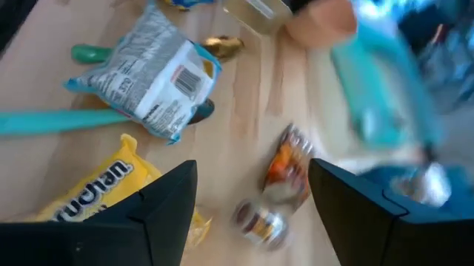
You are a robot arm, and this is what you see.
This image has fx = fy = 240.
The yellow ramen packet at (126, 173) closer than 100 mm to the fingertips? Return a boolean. False
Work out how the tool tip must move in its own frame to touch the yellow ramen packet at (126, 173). 97 mm to the left, 42 mm down and 70 mm forward
